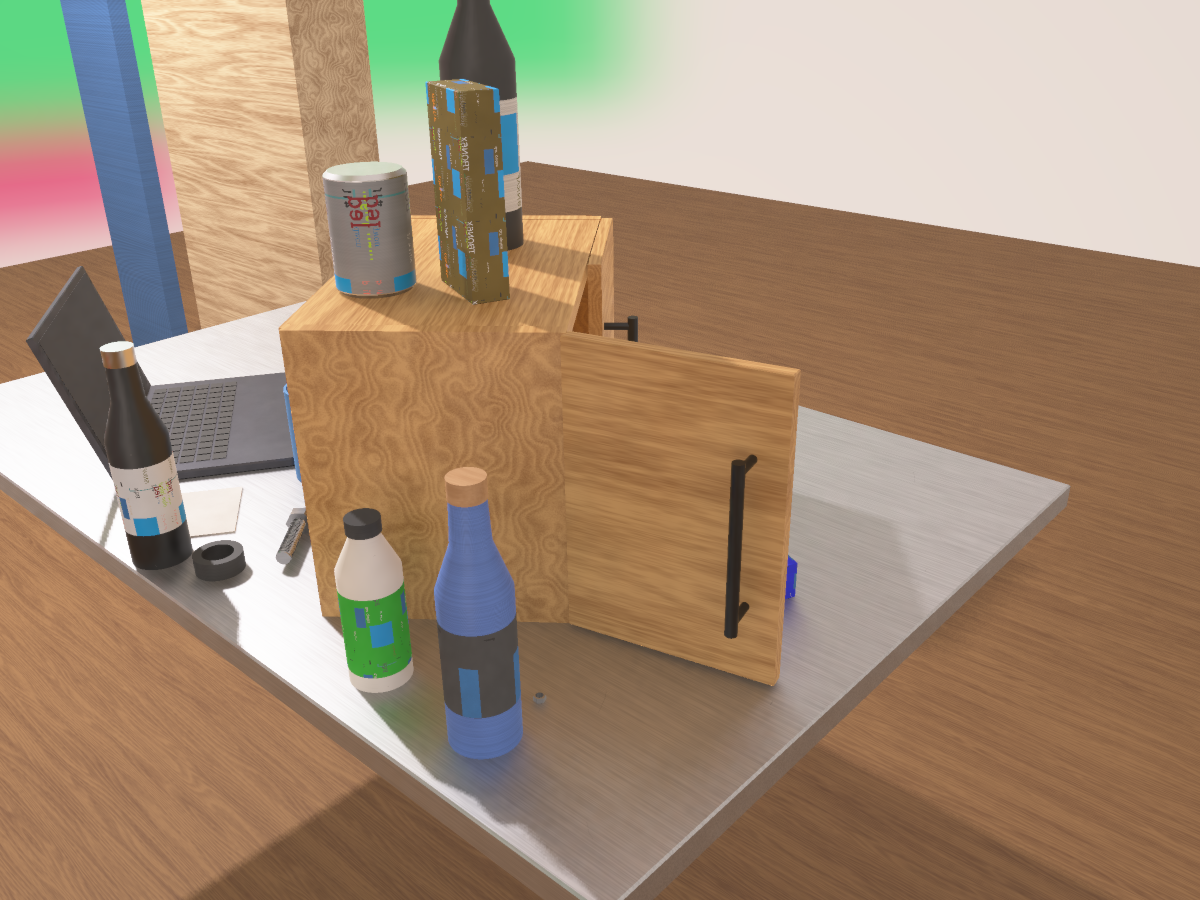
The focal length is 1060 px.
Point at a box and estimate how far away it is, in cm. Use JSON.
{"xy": [469, 188], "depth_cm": 90.0}
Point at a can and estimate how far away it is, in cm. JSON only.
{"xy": [370, 229], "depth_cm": 93.5}
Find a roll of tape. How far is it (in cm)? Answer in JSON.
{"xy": [219, 560], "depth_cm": 106.6}
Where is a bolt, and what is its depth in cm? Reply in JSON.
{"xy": [292, 535], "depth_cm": 110.9}
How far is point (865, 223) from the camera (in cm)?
543.5
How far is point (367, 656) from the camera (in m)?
0.89
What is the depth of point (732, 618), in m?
0.85
